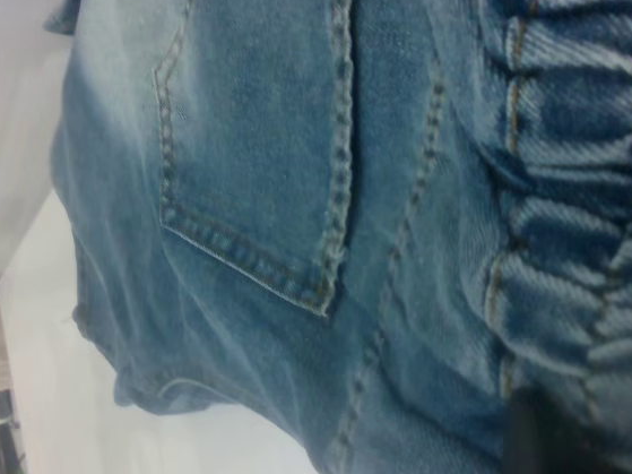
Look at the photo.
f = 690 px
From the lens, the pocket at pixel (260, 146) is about 243 mm away.
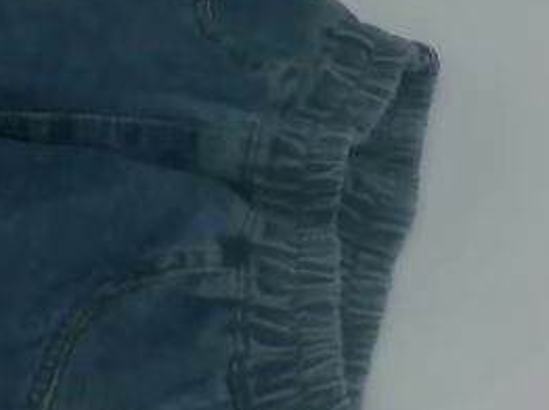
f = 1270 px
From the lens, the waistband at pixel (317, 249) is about 529 mm away.
